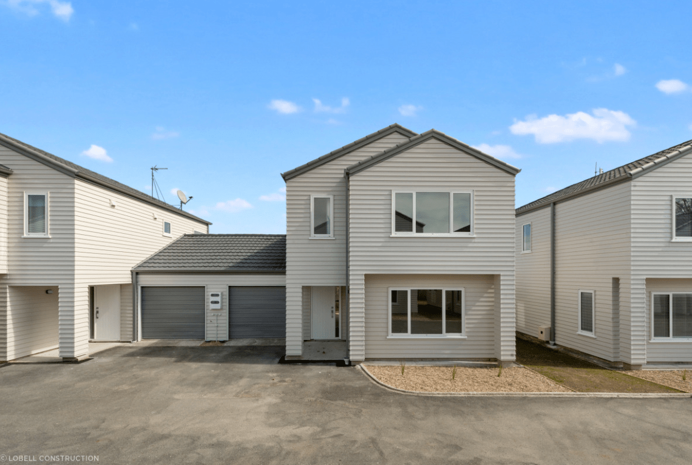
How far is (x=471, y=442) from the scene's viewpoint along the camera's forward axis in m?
6.83

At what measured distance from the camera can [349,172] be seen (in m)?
12.0

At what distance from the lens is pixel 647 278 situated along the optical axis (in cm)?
1185

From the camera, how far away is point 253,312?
16.0 meters

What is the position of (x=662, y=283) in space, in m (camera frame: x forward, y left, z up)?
(11.89, -9.96, -1.59)

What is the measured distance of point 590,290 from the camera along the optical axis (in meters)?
13.1

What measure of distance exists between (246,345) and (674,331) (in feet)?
48.0

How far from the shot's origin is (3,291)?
1238cm

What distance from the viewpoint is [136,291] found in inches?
620

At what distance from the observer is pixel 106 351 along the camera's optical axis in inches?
552

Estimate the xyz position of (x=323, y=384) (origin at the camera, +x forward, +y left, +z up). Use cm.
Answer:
(1005, 61, -404)

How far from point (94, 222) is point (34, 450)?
8698 millimetres

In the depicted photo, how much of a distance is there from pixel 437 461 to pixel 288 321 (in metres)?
7.36

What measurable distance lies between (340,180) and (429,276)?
4481 mm

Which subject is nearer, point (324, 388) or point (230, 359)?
point (324, 388)

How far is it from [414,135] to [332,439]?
36.9 feet

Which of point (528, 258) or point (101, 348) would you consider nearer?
point (101, 348)

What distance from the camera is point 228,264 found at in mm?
16219

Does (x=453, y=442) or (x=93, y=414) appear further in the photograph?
(x=93, y=414)

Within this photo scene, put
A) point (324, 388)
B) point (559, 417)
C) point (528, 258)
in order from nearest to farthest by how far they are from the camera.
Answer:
point (559, 417) → point (324, 388) → point (528, 258)

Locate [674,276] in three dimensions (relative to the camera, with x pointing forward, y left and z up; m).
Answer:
(11.51, -9.99, -1.34)

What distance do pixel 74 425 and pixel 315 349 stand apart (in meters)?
7.61

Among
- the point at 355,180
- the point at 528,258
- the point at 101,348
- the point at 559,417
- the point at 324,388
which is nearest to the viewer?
the point at 559,417
